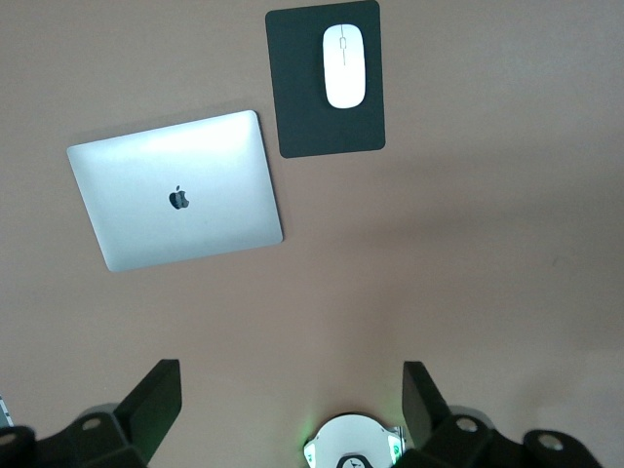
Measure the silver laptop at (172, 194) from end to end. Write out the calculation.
Real span ≈ 30.4 cm
Edges: (88, 212), (270, 175)
Apparent span = √((270 − 88)² + (212 − 175)²) = 186 px
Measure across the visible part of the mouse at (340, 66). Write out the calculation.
Real span ≈ 5.8 cm
Edges: (324, 67), (364, 65)
Apparent span = √((364 − 324)² + (67 − 65)²) = 40 px
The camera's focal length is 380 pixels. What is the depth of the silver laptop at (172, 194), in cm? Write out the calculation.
Depth = focal length × real span / apparent span = 380 × 30.4 / 186 = 62.1 cm
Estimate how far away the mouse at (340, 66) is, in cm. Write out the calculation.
Depth = focal length × real span / apparent span = 380 × 5.8 / 40 = 55.1 cm
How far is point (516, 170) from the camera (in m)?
0.596
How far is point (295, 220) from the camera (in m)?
0.618
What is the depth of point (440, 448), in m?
0.093
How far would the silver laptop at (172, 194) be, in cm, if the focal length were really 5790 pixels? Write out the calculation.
Depth = focal length × real span / apparent span = 5790 × 30.4 / 186 = 946.3 cm
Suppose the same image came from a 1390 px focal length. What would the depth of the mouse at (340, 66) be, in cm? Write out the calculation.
Depth = focal length × real span / apparent span = 1390 × 5.8 / 40 = 201.6 cm
